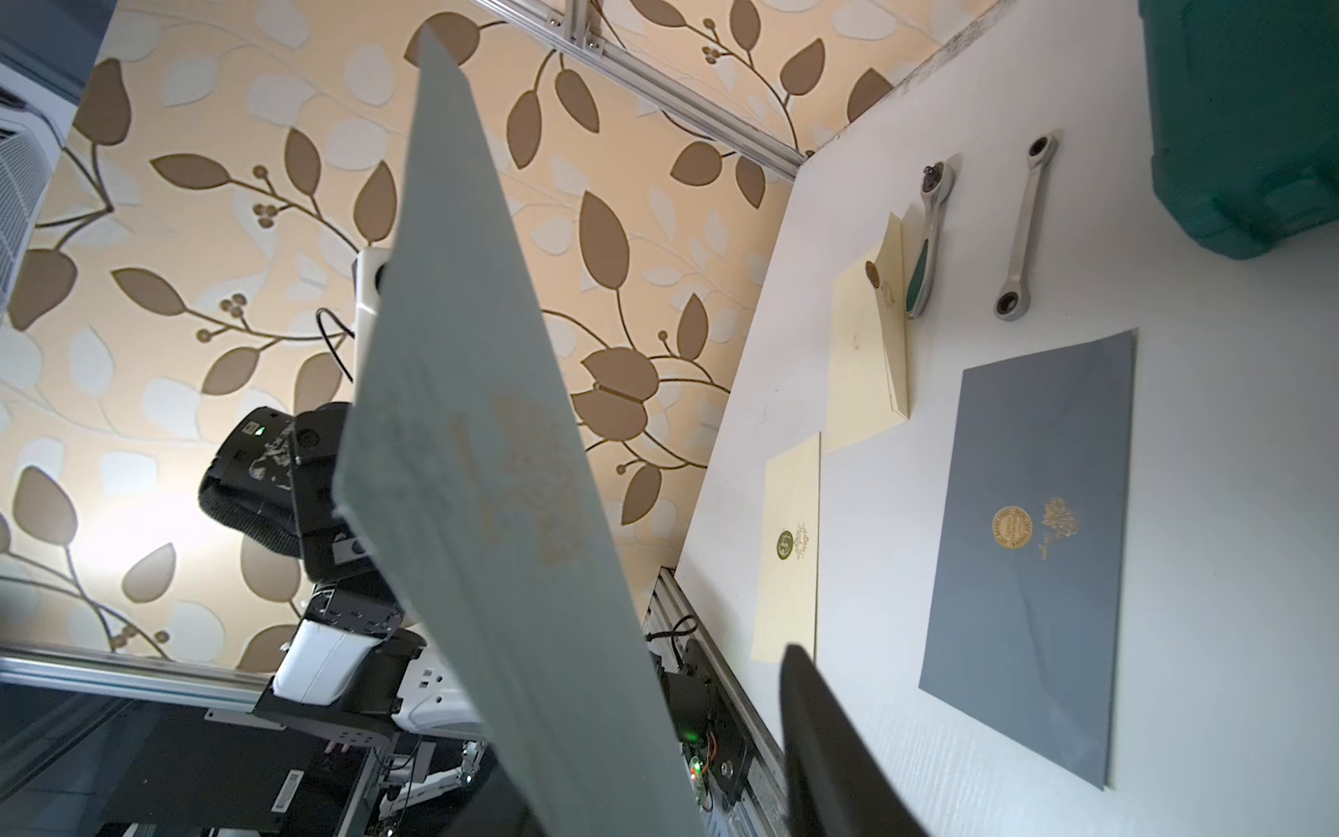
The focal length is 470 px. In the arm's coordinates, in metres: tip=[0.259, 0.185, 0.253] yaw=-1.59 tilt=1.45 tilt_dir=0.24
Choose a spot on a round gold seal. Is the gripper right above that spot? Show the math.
Round gold seal: at (1011, 527)
Going straight down, the gripper lands at: (1319, 803)
Offset right in the picture ~ -0.047 m
Offset up in the picture ~ 0.137 m
Picture right, in the arm's axes = (cos(yaw), sin(yaw)) = (cos(-1.59), sin(-1.59)) = (-0.019, -1.000)
Picture up, in the arm's axes = (-sin(yaw), cos(yaw)) = (1.000, -0.019)
Move = offset right * picture right + offset up * picture up = -0.047 * (-0.019, -1.000) + 0.137 * (1.000, -0.019) = (0.138, 0.044) m
Target = tip + move = (0.259, 0.185) + (0.138, 0.044) = (0.397, 0.229) m
Length of the move = sqrt(0.138**2 + 0.044**2) = 0.145 m
Lined up (within 0.02 m)? 0.145 >= 0.02, so no
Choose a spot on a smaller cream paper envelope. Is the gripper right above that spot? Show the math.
Smaller cream paper envelope: at (788, 579)
Going straight down, the gripper lands at: (1319, 803)
Offset right in the picture ~ -0.276 m
Offset up in the picture ~ 0.217 m
Picture right, in the arm's axes = (cos(yaw), sin(yaw)) = (cos(-1.59), sin(-1.59)) = (-0.019, -1.000)
Picture up, in the arm's axes = (-sin(yaw), cos(yaw)) = (1.000, -0.019)
Move = offset right * picture right + offset up * picture up = -0.276 * (-0.019, -1.000) + 0.217 * (1.000, -0.019) = (0.222, 0.272) m
Target = tip + move = (0.259, 0.185) + (0.222, 0.272) = (0.481, 0.457) m
Length of the move = sqrt(0.222**2 + 0.272**2) = 0.351 m
Lined up (within 0.02 m)? 0.351 >= 0.02, so no
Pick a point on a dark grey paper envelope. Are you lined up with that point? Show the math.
Dark grey paper envelope: at (1020, 640)
Going straight down, the gripper lands at: (1319, 803)
Offset right in the picture ~ -0.074 m
Offset up in the picture ~ 0.082 m
Picture right, in the arm's axes = (cos(yaw), sin(yaw)) = (cos(-1.59), sin(-1.59)) = (-0.019, -1.000)
Picture up, in the arm's axes = (-sin(yaw), cos(yaw)) = (1.000, -0.019)
Move = offset right * picture right + offset up * picture up = -0.074 * (-0.019, -1.000) + 0.082 * (1.000, -0.019) = (0.083, 0.072) m
Target = tip + move = (0.259, 0.185) + (0.083, 0.072) = (0.342, 0.257) m
Length of the move = sqrt(0.083**2 + 0.072**2) = 0.110 m
Lined up (within 0.02 m)? 0.110 >= 0.02, so no
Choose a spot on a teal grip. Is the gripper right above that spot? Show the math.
Teal grip: at (918, 274)
Going straight down, the gripper lands at: (1319, 803)
Offset right in the picture ~ -0.004 m
Offset up in the picture ~ 0.364 m
Picture right, in the arm's axes = (cos(yaw), sin(yaw)) = (cos(-1.59), sin(-1.59)) = (-0.019, -1.000)
Picture up, in the arm's axes = (-sin(yaw), cos(yaw)) = (1.000, -0.019)
Move = offset right * picture right + offset up * picture up = -0.004 * (-0.019, -1.000) + 0.364 * (1.000, -0.019) = (0.364, -0.003) m
Target = tip + move = (0.259, 0.185) + (0.364, -0.003) = (0.623, 0.182) m
Length of the move = sqrt(0.364**2 + (-0.003)**2) = 0.364 m
Lined up (within 0.02 m)? 0.364 >= 0.02, so no
